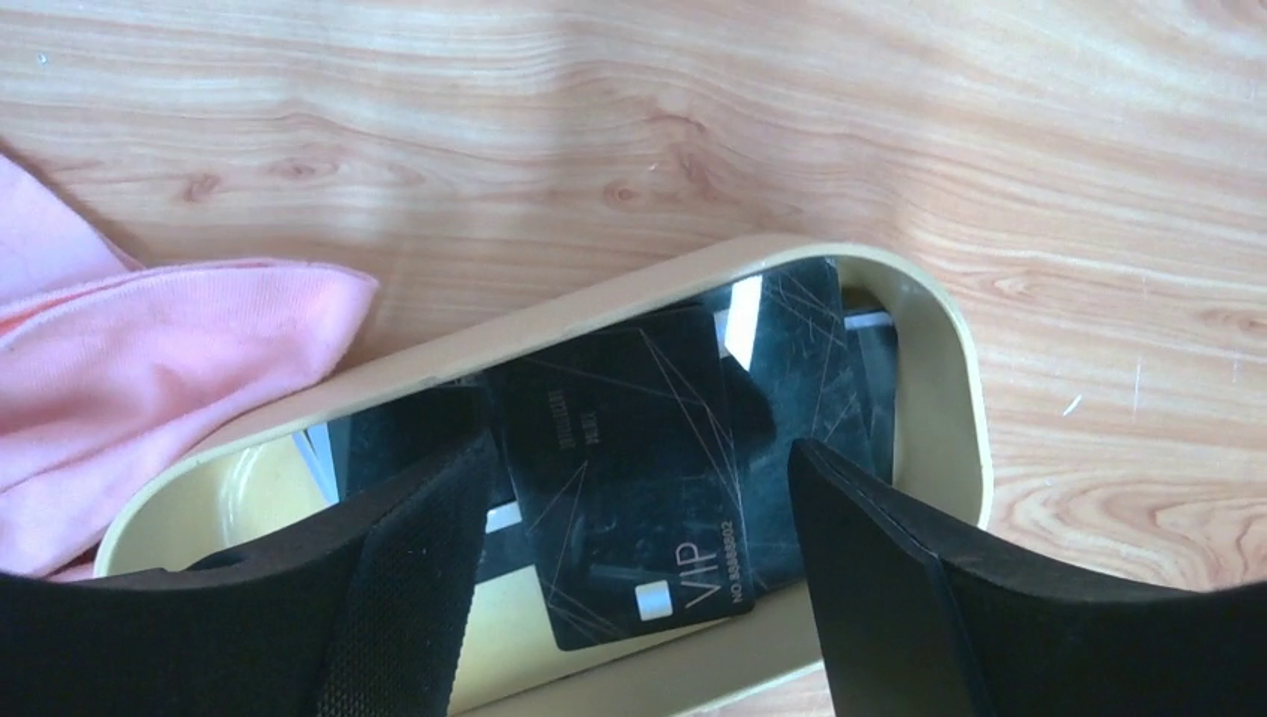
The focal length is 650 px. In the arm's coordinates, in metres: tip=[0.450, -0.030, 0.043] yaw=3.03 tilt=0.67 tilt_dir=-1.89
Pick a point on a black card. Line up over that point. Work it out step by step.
Black card: pixel (617, 444)
Spot straight below the gripper: (639, 438)
Offset right in the picture ≈ -0.005 m
Offset up in the picture ≈ -0.002 m
Picture right, in the arm's axes = (cos(yaw), sin(yaw)) = (cos(3.03), sin(3.03)) = (-0.994, 0.111)
Picture up, in the arm's axes = (-sin(yaw), cos(yaw)) = (-0.111, -0.994)
Move = offset right * picture right + offset up * picture up = -0.005 * (-0.994, 0.111) + (-0.002) * (-0.111, -0.994) = (0.005, 0.001) m
Target = tip + move = (0.450, -0.030) + (0.005, 0.001) = (0.455, -0.029) m
Distance to move = sqrt(0.005^2 + 0.001^2) = 0.005 m
Lined up before the move (within 0.02 m)? 0.005 < 0.02, so yes
